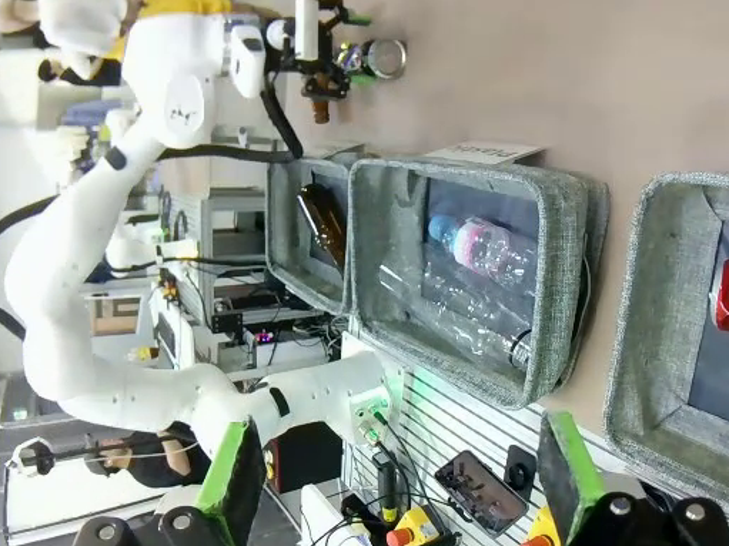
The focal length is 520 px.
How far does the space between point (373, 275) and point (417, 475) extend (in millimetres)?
502

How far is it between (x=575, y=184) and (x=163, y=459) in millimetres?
2677

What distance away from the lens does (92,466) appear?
244.6 cm

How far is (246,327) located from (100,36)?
1556 mm

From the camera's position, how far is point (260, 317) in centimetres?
256.3

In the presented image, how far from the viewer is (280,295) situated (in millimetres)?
2682

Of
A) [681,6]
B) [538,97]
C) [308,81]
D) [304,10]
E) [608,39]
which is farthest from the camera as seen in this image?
[308,81]

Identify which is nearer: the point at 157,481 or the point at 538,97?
the point at 538,97

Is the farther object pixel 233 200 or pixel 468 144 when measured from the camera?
pixel 233 200

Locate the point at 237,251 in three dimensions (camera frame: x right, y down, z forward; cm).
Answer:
(-63.8, -11.0, 255.0)

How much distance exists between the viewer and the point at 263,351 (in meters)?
2.654

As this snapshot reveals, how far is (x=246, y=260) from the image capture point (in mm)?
2433

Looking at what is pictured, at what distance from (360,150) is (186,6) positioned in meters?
1.792

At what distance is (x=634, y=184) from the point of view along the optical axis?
0.416 m

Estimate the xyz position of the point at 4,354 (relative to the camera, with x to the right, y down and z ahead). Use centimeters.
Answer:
(-388.7, 82.7, 459.7)

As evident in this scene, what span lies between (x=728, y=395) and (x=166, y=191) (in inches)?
112.84

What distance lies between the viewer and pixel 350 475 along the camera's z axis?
1.234 m

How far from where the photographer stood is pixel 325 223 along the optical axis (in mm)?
837

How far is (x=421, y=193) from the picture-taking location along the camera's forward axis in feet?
2.158

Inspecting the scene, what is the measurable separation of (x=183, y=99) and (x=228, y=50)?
0.084 m

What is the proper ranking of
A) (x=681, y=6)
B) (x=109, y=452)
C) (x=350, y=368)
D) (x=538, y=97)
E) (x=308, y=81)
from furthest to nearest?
1. (x=109, y=452)
2. (x=350, y=368)
3. (x=308, y=81)
4. (x=538, y=97)
5. (x=681, y=6)

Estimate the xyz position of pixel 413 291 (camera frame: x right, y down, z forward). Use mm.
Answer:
(64, 25, 687)

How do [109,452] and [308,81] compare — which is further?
[109,452]
